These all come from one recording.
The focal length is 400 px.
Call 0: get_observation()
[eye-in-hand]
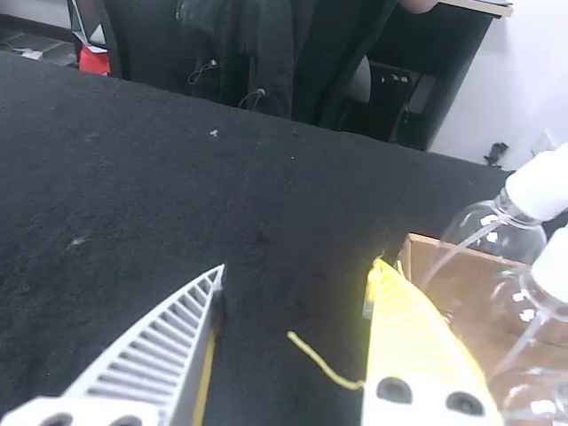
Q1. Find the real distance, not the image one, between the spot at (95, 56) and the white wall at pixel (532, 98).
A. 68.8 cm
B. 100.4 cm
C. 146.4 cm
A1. C

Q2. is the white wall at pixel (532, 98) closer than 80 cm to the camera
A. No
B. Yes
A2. A

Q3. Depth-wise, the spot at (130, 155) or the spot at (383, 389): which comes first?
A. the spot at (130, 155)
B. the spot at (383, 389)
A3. B

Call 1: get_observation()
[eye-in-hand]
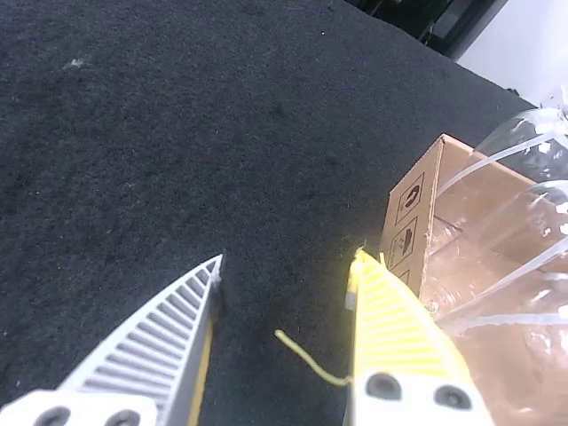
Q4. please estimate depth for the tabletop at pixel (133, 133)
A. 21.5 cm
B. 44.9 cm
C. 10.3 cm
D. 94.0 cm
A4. A

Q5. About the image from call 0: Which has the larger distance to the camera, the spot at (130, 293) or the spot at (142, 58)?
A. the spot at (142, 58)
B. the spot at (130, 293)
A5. A

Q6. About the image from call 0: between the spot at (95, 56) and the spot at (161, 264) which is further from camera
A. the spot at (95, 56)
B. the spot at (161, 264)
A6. A

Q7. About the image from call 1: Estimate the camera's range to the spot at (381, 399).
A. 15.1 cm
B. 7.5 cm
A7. B

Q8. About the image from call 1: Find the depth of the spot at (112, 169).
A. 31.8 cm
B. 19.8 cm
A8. B

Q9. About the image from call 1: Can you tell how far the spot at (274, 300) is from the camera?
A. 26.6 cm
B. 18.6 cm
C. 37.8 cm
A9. B

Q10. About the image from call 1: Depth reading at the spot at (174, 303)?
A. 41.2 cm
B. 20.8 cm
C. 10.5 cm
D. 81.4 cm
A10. C

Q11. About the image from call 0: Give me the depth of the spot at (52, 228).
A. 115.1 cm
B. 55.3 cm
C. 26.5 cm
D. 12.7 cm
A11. C

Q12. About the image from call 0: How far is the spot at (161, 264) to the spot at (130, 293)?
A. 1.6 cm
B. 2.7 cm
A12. B

